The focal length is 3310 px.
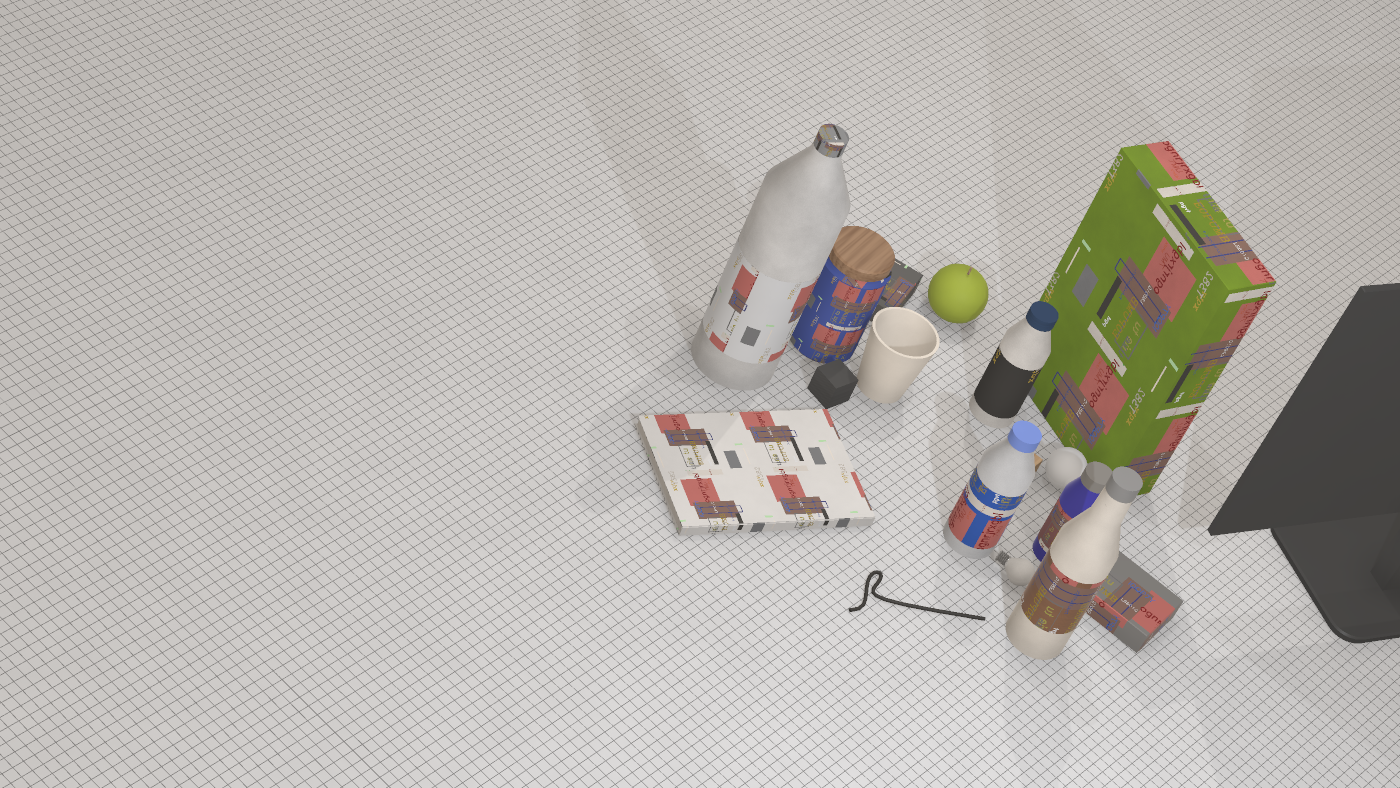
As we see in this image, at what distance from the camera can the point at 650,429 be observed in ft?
10.53

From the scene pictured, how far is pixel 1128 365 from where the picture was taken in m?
3.29

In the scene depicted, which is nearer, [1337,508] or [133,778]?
[133,778]

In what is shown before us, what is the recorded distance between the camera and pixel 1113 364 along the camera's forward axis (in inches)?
130.24

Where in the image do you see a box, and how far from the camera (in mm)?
[1145,313], 3254 mm

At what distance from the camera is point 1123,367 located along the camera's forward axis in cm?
329.5

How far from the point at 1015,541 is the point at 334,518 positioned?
0.70 m

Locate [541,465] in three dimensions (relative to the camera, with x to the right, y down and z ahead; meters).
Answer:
(-0.151, 0.068, 3.149)

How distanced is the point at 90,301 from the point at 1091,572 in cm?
97.3

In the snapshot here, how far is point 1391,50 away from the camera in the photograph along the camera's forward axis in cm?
408.5

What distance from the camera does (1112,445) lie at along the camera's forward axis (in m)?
3.33

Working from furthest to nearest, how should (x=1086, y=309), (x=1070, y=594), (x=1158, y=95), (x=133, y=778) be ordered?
1. (x=1158, y=95)
2. (x=1086, y=309)
3. (x=1070, y=594)
4. (x=133, y=778)

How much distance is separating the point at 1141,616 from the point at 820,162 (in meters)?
0.55

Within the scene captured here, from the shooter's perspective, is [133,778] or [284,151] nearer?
[133,778]

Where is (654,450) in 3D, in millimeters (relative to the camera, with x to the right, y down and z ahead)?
(-44, 54, 3192)

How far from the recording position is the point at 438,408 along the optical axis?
3.16 metres

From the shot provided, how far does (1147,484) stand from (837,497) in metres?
0.35

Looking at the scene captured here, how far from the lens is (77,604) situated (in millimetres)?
2863
